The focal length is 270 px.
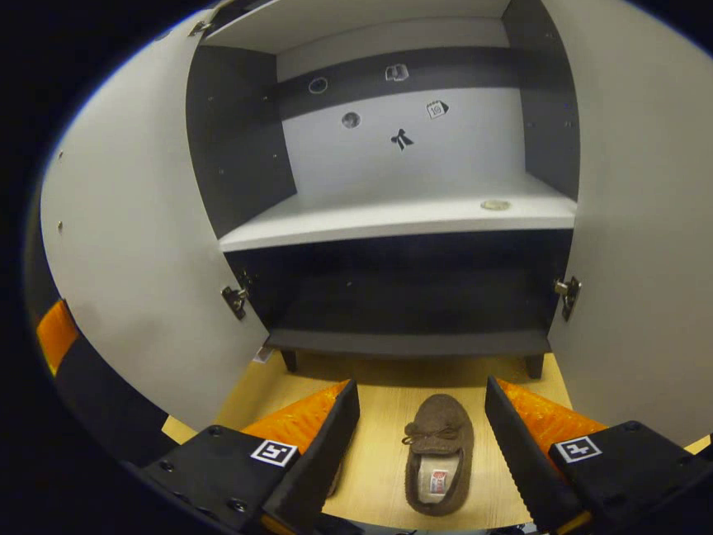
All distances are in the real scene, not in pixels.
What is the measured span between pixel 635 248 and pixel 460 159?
0.404 meters

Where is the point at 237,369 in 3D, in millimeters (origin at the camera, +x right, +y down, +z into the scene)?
(-193, 170, 347)

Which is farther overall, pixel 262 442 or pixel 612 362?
pixel 612 362

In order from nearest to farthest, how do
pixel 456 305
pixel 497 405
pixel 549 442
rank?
pixel 549 442 → pixel 497 405 → pixel 456 305

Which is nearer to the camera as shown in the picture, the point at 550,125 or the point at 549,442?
the point at 549,442

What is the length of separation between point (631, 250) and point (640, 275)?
0.023 m

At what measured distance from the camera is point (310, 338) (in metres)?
0.394

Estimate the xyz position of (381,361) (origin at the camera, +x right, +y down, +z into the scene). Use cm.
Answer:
(4.1, 20.0, 46.4)

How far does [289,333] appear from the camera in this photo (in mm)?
416

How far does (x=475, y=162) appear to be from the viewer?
434 mm

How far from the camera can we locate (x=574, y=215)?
192mm

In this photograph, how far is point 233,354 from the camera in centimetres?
34.8

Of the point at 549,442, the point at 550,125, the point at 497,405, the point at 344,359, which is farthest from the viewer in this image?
the point at 344,359

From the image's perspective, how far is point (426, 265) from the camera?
49.5cm

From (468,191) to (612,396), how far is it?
13.41 inches

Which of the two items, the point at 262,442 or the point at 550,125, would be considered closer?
the point at 262,442

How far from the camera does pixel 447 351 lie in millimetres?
309

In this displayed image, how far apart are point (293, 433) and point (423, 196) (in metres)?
0.348

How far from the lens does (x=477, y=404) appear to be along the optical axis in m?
0.331

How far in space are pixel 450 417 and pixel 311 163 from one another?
23.42 inches

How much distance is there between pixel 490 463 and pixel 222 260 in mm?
509

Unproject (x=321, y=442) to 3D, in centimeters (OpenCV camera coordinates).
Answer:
(-2.0, 7.9, 8.4)

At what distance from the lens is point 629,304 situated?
11.2 centimetres
